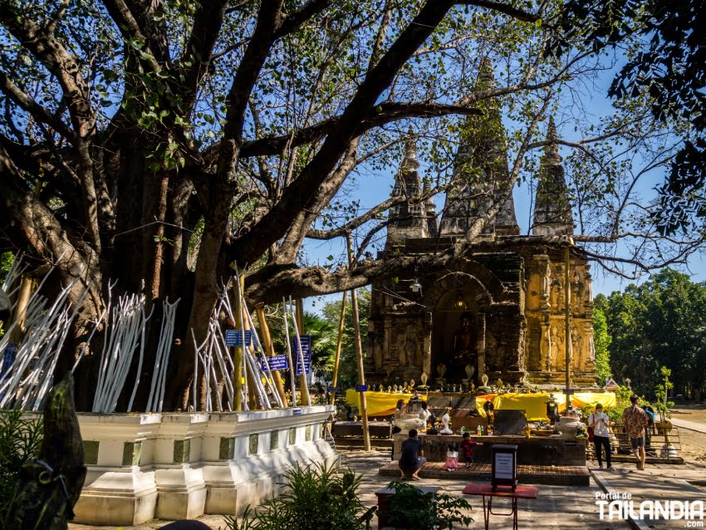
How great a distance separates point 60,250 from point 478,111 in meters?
5.23

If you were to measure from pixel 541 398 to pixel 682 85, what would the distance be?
1369 cm

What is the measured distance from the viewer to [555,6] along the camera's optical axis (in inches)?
424

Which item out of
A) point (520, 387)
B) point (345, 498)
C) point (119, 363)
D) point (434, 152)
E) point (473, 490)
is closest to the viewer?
point (345, 498)

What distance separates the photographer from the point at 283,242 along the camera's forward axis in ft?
31.2

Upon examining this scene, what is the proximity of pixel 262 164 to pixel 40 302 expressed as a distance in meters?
4.15

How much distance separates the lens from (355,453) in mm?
15352

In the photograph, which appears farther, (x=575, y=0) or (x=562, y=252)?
(x=562, y=252)

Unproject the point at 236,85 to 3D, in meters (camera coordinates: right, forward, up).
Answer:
(-1.23, 7.15, 1.89)

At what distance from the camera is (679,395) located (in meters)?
59.4

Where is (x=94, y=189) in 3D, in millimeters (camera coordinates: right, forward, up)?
(-3144, 8219, 913)

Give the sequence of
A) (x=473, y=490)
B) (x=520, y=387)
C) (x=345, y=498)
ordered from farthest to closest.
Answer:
1. (x=520, y=387)
2. (x=473, y=490)
3. (x=345, y=498)

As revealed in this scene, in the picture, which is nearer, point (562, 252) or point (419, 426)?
point (419, 426)

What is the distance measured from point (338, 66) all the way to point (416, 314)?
14559 millimetres

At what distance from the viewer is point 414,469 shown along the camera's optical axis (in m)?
10.4

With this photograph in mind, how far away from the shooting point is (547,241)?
35.0 feet

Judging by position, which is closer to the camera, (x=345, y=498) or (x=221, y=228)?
(x=345, y=498)

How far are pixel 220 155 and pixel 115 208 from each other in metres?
3.40

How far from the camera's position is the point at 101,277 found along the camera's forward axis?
8.41 m

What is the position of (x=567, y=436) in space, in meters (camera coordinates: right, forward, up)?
(3.88, 12.22, -3.10)

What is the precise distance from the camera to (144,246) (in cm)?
897

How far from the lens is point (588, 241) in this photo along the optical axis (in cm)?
1051

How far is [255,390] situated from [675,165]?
5810 millimetres
